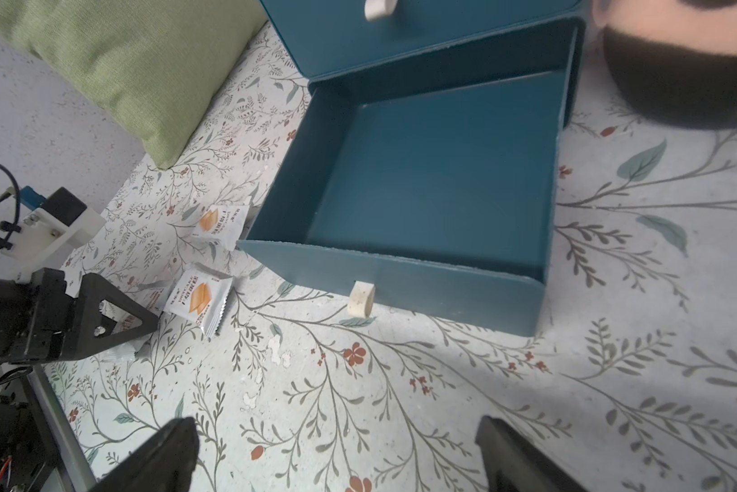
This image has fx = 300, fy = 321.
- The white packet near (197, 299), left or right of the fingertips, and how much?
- Left by 138 millimeters
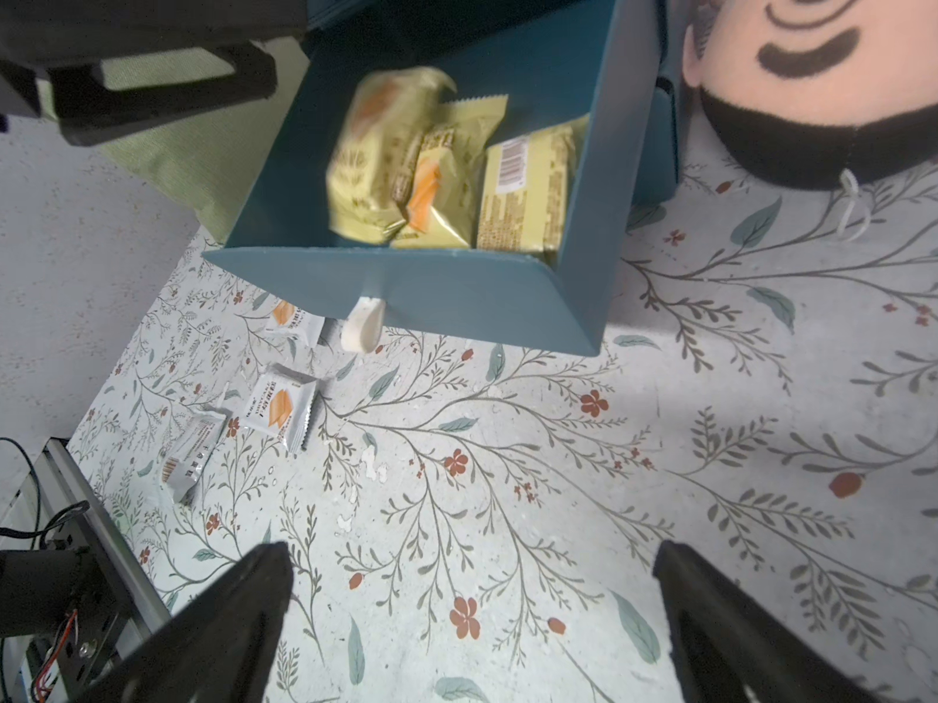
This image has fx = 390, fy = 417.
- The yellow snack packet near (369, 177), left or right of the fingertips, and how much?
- Left by 49 millimeters
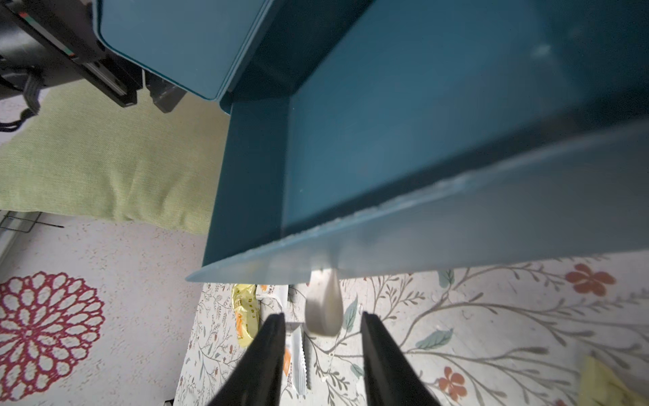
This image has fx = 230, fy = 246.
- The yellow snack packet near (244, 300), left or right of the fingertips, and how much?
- Left by 112 millimeters
